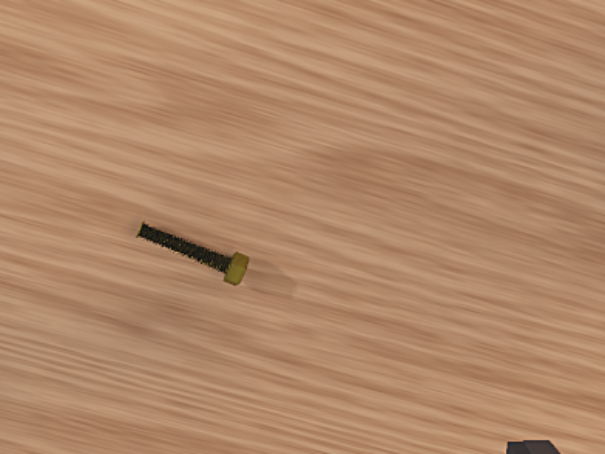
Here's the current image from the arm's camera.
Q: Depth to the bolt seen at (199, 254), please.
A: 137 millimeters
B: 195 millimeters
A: B: 195 millimeters
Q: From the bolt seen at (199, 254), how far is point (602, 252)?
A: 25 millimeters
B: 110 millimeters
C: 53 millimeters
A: B: 110 millimeters
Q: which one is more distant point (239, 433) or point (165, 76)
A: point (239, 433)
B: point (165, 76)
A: A: point (239, 433)
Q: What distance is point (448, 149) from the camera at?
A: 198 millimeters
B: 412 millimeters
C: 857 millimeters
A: A: 198 millimeters
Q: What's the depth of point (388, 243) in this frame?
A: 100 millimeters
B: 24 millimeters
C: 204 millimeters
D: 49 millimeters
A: C: 204 millimeters
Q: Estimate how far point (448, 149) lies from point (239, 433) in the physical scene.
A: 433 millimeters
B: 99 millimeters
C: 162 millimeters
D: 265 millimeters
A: B: 99 millimeters
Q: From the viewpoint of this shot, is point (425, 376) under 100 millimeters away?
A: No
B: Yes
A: A: No
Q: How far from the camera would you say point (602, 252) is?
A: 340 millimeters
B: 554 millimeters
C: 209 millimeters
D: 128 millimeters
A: C: 209 millimeters
